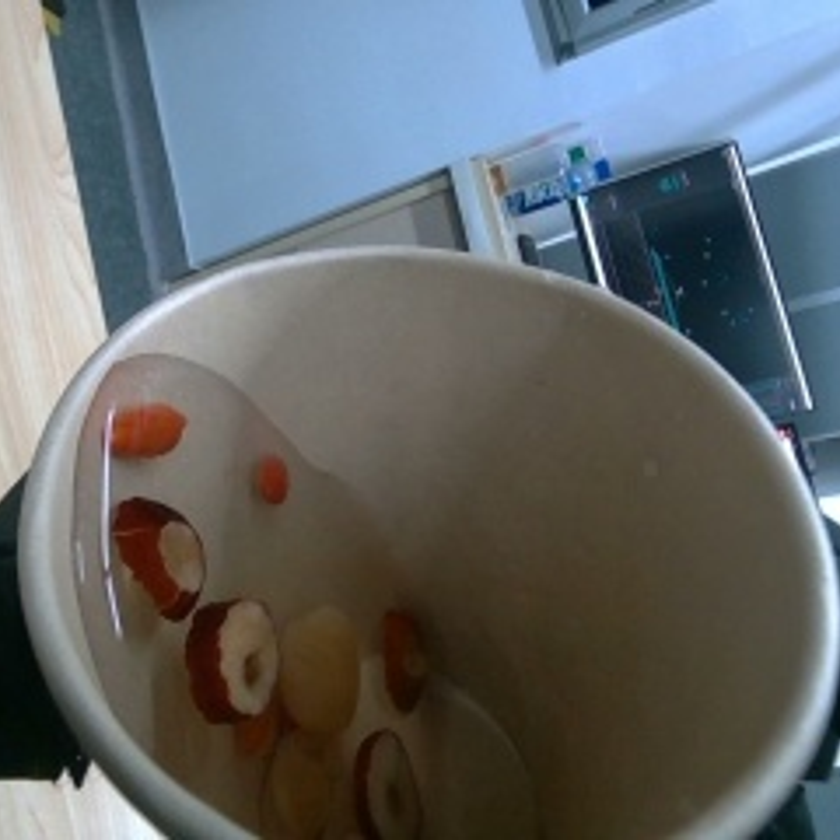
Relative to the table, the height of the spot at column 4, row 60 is 0.0 centimetres.
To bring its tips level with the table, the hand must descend 27.2 centimetres.
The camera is 31.2 centimetres above the table.
